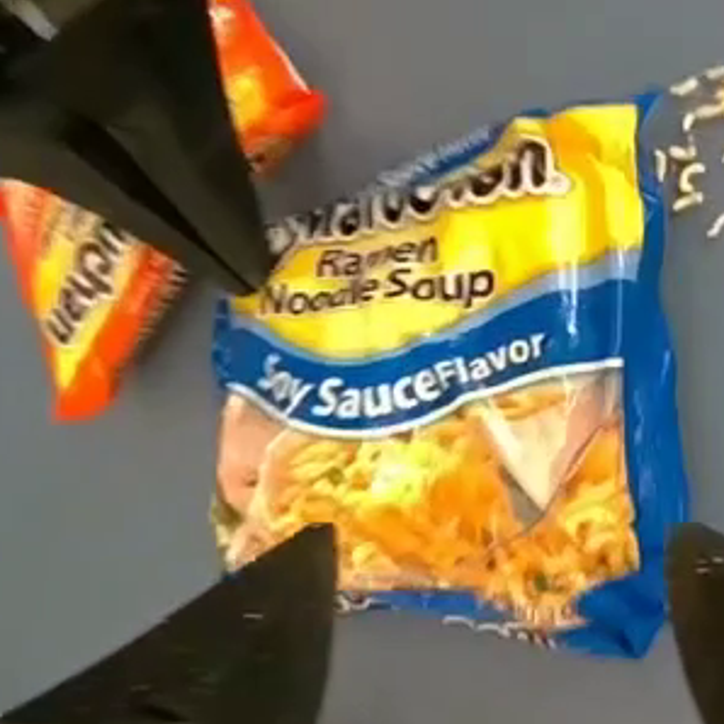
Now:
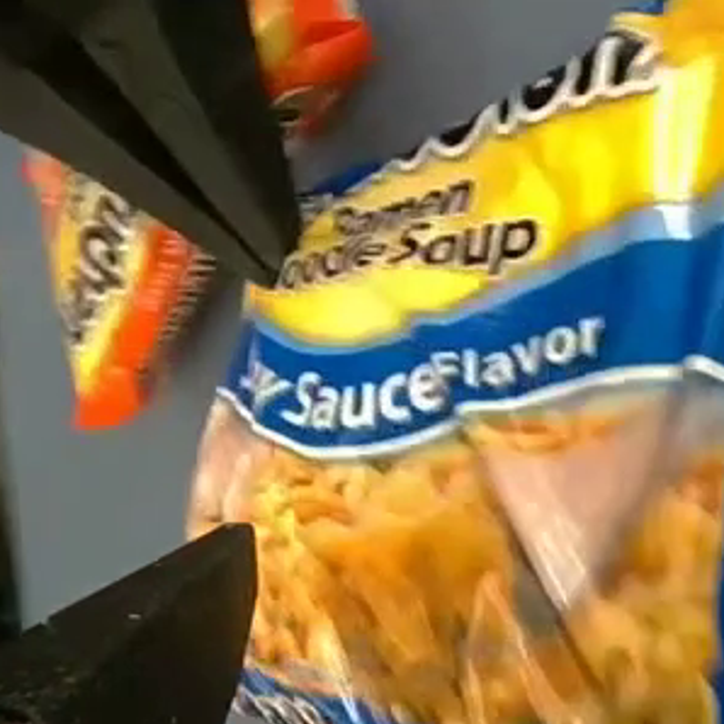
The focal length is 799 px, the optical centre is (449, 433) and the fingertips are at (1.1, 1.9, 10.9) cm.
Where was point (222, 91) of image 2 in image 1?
[208, 155]
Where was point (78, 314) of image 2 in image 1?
[69, 317]
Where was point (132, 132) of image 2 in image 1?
[143, 191]
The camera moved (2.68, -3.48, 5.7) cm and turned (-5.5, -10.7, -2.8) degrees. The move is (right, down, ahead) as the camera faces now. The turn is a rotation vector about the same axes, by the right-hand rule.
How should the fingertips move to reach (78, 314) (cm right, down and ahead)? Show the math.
In image 1: (69, 317)
Lens distortion: small
With the camera's turn undone = (69, 317) rotated by (5.5, 10.7, 2.8) degrees = (241, 233)
Shift in x = 241 − 78 = 163 px
Pixels from centre = 241 − 449 = -208 px
Depth = (focal length × move right − pixels from centre × move ahead) / shift = (799 × 2.68 − (-208) × 5.7) / 163 = (2141.32 − (-1185.6)) / 163 = 3326.92 / 163 = 20.4 cm
Right of the camera = (x − centre x) × depth / focal length = (78 − 449) × 20.4 / 799 = -9.5 cm
Down from the camera = (y − centre y) × depth / focal length = (314 − 433) × 20.4 / 799 = -3.0 cm
From the fingertips = (right, down, depth) − fingertips = (-9.5, -3.0, 20.4) − (1.1, 1.9, 10.9) = (-10.6, -4.9, 9.5) cm
Between the fingers? no
